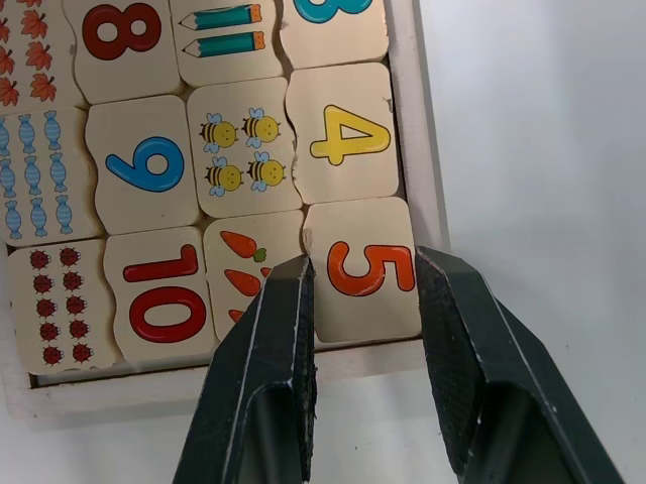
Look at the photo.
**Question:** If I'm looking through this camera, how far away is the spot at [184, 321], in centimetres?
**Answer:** 10.9 centimetres.

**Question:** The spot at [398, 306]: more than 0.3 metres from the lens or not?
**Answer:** No.

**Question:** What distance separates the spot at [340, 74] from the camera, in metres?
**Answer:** 0.104 metres.

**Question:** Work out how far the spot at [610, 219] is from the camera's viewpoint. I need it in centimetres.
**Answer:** 10.7 centimetres.

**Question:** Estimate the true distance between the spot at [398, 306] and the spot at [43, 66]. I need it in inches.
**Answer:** 4.6 inches.

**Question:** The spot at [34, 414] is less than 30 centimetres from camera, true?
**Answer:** Yes.

